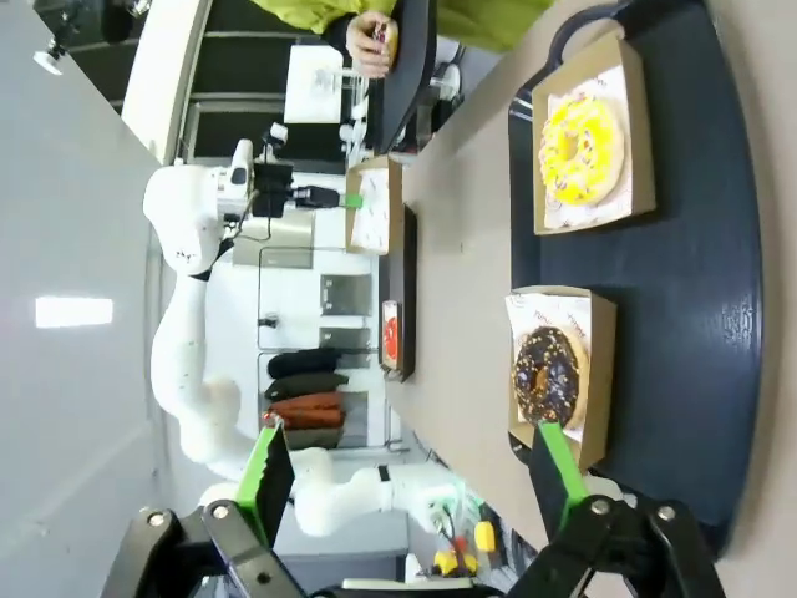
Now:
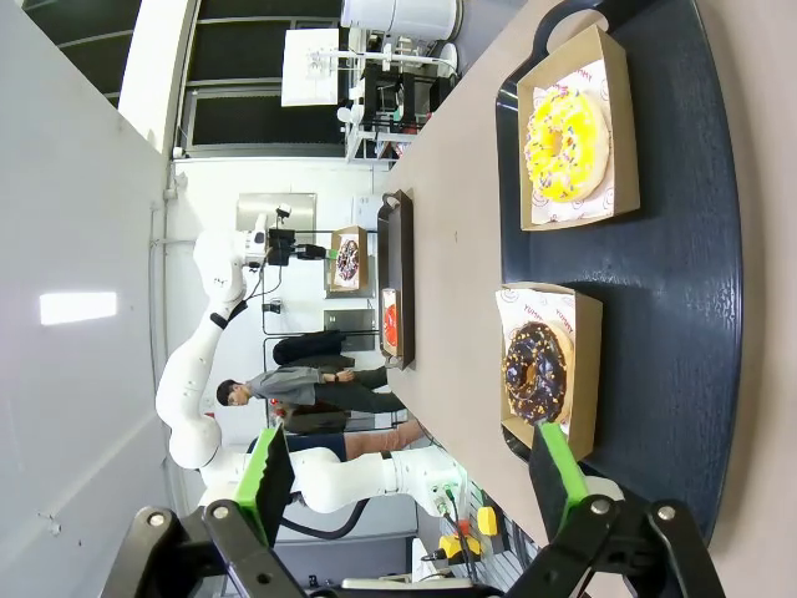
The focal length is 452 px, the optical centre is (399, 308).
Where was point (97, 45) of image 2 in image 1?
[104, 52]
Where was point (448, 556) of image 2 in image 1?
[444, 571]
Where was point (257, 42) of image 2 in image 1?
[262, 58]
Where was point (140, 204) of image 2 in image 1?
[139, 214]
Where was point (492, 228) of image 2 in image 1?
[501, 238]
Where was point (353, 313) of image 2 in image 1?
[348, 331]
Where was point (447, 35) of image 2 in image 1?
[451, 58]
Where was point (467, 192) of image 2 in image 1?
[475, 203]
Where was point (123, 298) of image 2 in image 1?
[120, 306]
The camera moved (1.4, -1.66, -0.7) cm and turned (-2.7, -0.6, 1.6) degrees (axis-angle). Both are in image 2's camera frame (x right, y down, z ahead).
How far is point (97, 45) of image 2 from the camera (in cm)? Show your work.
In image 1: (104, 52)
Lens distortion: too large to triangulate
Estimated depth ≈ 367.7 cm
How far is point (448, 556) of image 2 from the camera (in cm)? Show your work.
In image 1: (444, 571)
Lens distortion: too large to triangulate
Estimated depth ≈ 93.1 cm
